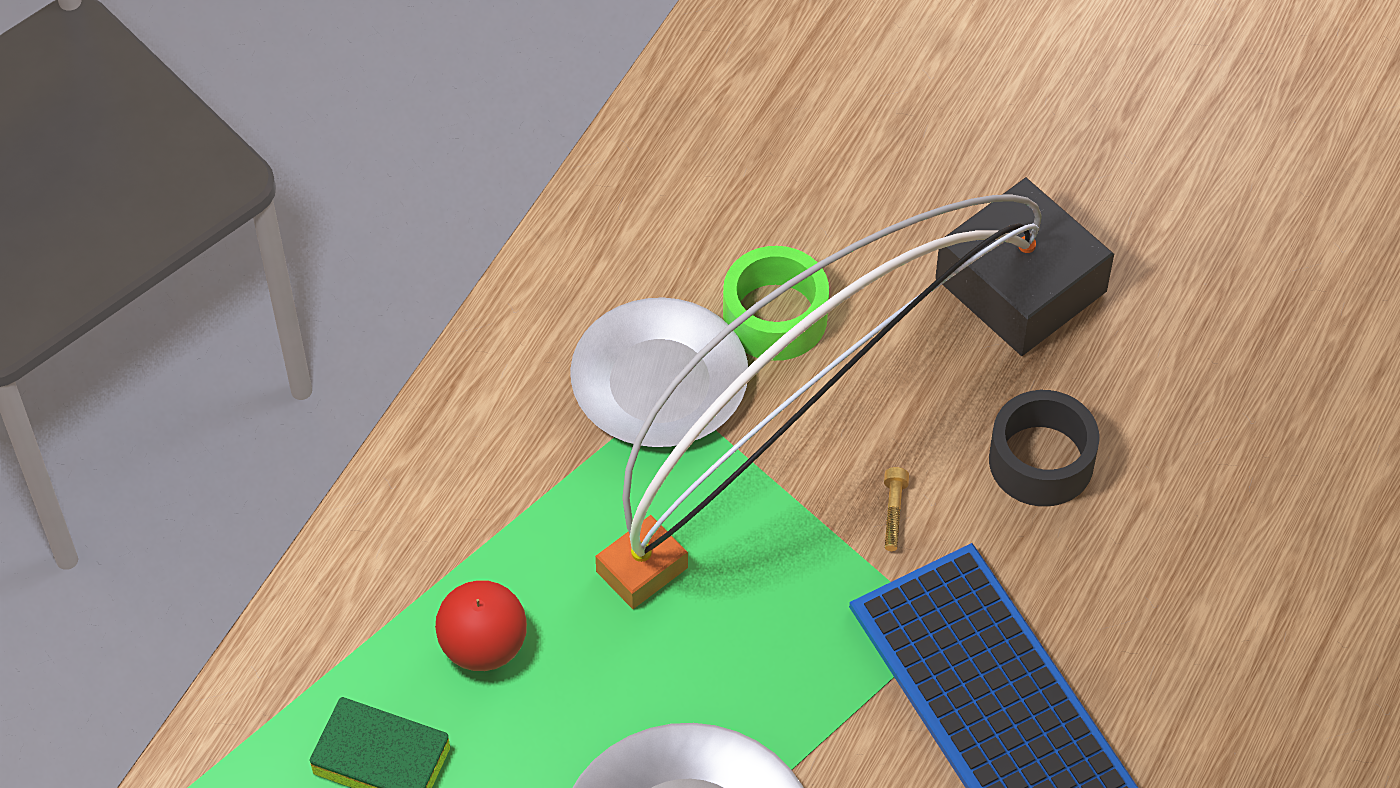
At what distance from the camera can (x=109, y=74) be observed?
368.8 centimetres

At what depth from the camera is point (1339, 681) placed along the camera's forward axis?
270.8 cm

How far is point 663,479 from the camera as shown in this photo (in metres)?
2.572

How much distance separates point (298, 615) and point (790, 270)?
58.1cm

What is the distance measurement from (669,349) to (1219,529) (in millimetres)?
547

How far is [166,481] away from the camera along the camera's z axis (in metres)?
3.913

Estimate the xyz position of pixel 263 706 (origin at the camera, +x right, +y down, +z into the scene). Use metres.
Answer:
(-0.390, 0.280, 2.698)

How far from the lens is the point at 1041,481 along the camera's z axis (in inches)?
109.01

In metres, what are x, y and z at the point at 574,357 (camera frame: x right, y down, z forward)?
(-0.119, -0.035, 2.870)

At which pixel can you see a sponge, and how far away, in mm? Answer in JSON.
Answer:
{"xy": [378, 749], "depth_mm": 2643}

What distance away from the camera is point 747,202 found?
2.995 meters

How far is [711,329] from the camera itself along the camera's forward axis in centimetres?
289.3

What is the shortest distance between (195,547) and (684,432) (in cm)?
121.7

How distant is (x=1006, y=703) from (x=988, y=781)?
0.078 meters

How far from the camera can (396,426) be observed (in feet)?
9.368

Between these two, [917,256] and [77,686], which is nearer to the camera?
[917,256]

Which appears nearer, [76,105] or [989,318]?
[989,318]

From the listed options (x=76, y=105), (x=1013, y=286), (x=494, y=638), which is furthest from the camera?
(x=76, y=105)
